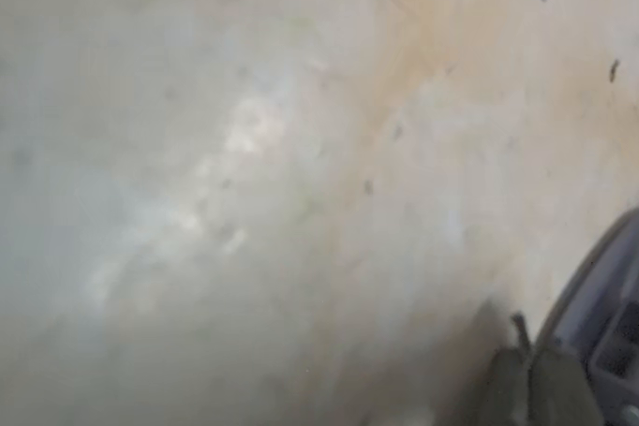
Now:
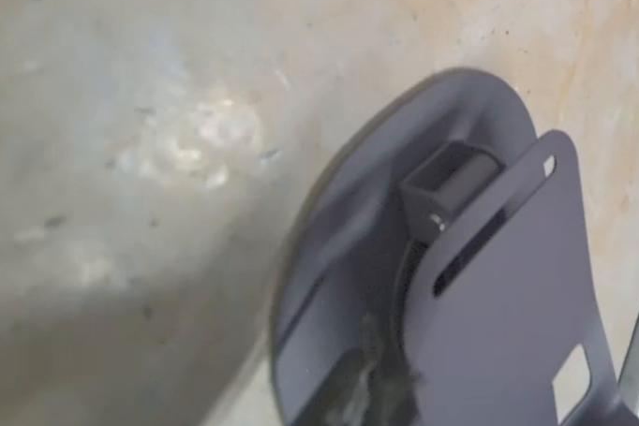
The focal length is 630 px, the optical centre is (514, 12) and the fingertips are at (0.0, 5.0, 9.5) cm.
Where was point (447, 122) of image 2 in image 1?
[623, 270]
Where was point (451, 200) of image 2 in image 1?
out of view
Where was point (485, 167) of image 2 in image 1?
out of view
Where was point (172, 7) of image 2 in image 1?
[459, 179]
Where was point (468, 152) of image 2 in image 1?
out of view
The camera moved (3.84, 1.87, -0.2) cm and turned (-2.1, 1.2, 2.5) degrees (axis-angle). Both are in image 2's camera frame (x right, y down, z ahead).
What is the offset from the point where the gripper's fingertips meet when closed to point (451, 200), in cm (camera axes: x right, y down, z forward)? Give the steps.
Same point in image 1: out of view, so can't triangulate
Depth by eye ~ 11.8 cm
Right of the camera ~ -1.2 cm
Down from the camera ~ 3.3 cm
Offset = (right, down, depth) - fingertips = (-1.2, 3.3, 11.8) - (0.0, 5.0, 9.5) = (-1.2, -1.7, 2.3) cm
Between the fingers? no
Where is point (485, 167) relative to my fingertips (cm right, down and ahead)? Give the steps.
Same point in image 1: out of view, so can't triangulate
Depth by eye ~ 12.9 cm
Right of the camera ~ -0.6 cm
Down from the camera ~ 3.0 cm
Offset = (right, down, depth) - fingertips = (-0.6, 3.0, 12.9) - (0.0, 5.0, 9.5) = (-0.6, -2.0, 3.4) cm
Between the fingers? no
